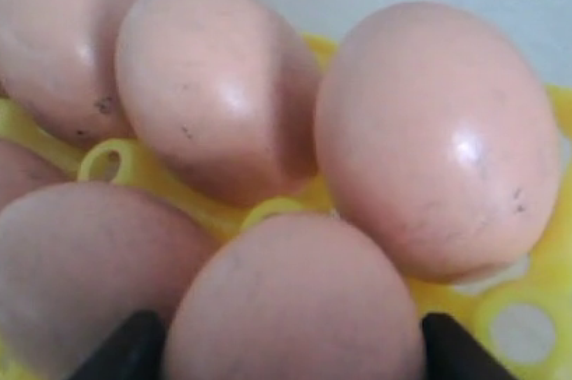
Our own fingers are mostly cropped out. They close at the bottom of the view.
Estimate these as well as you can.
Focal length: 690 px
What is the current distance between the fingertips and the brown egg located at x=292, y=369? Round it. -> Estimated at 3 cm.
